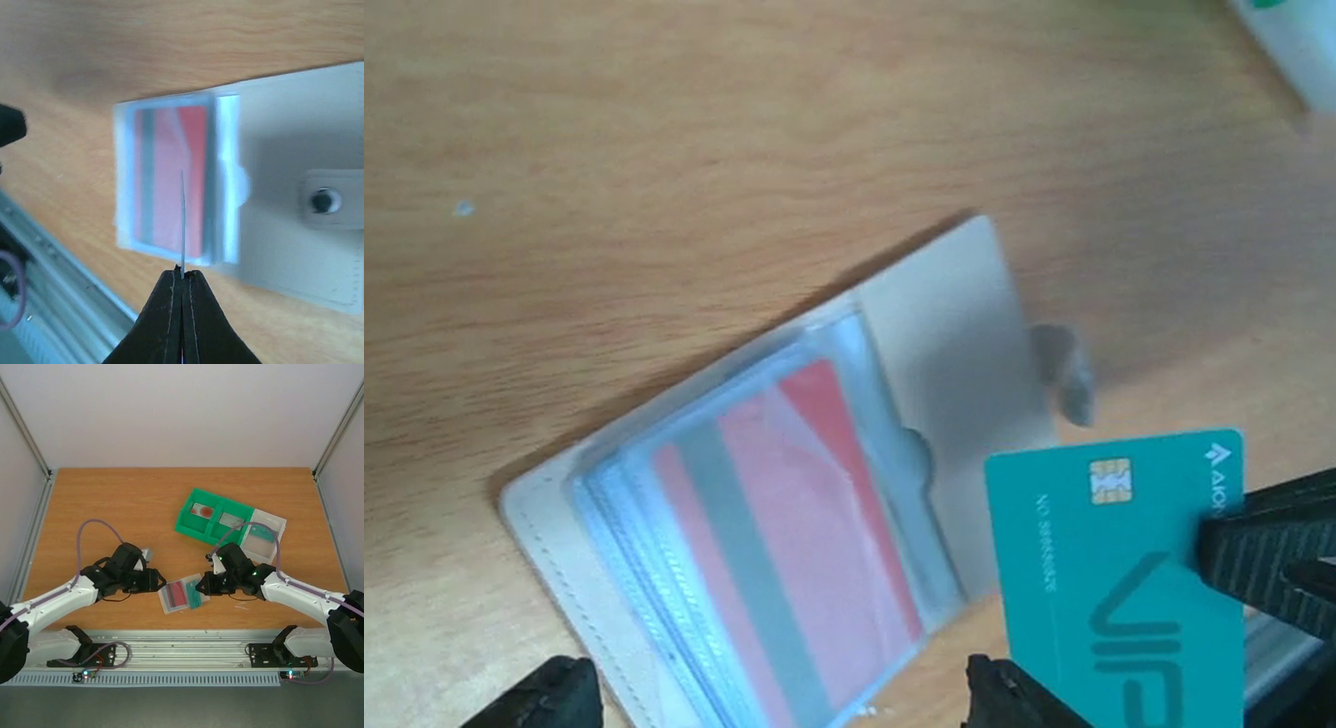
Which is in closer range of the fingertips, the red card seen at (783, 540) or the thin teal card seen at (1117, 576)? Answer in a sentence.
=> My pick is the red card.
